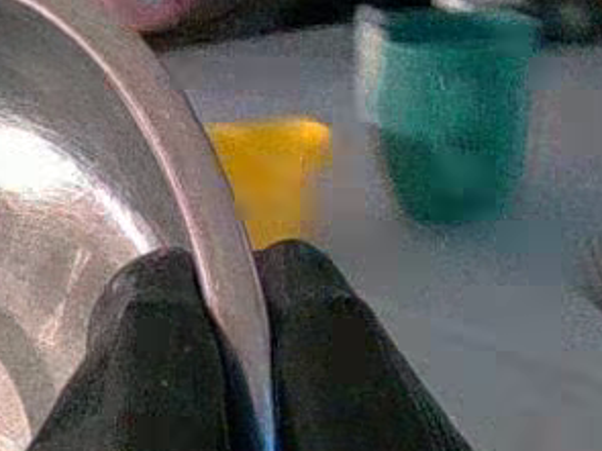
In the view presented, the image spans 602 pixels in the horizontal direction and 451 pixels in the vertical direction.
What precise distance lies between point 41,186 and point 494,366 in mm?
217

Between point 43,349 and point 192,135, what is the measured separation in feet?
0.18

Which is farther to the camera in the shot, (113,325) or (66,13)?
(66,13)

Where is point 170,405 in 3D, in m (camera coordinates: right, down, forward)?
(-0.010, 0.014, 0.064)

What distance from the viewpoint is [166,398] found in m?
0.07

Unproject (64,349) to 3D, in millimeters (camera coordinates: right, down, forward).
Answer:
(-37, 20, 125)

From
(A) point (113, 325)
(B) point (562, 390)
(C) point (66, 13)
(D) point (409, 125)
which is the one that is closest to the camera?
(A) point (113, 325)

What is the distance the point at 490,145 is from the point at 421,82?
0.04m

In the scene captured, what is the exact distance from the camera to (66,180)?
5.22 inches

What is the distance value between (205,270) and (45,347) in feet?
0.19

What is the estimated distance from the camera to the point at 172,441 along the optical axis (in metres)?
0.06

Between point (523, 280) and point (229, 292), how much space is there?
30.9 centimetres

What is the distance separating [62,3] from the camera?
0.340 feet

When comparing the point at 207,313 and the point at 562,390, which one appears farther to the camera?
the point at 562,390

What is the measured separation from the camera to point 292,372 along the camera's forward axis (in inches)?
2.79

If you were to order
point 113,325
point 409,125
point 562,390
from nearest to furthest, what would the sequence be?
point 113,325, point 562,390, point 409,125

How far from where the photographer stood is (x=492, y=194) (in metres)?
0.41

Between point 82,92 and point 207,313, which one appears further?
point 82,92

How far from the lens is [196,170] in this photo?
85mm

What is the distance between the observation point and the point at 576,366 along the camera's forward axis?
1.020 ft

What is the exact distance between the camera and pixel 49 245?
0.434ft

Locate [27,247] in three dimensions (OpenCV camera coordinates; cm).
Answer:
(-4.6, 0.4, 13.5)
